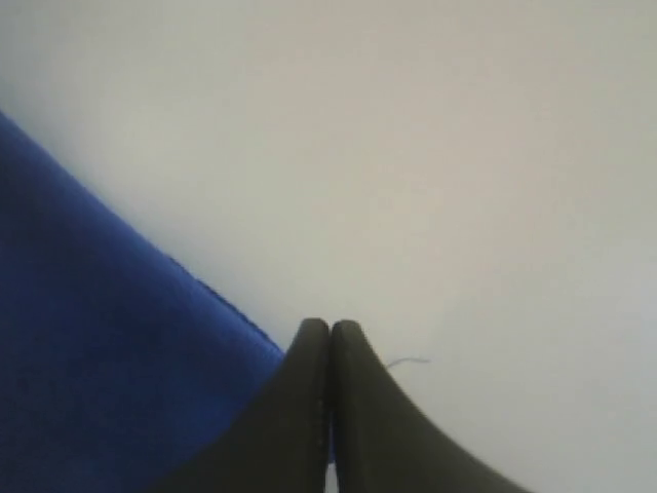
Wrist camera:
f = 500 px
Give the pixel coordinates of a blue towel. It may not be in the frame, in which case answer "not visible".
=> (92,349)
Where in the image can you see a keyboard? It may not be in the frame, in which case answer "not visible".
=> not visible
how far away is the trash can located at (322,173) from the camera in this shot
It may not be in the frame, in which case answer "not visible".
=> not visible
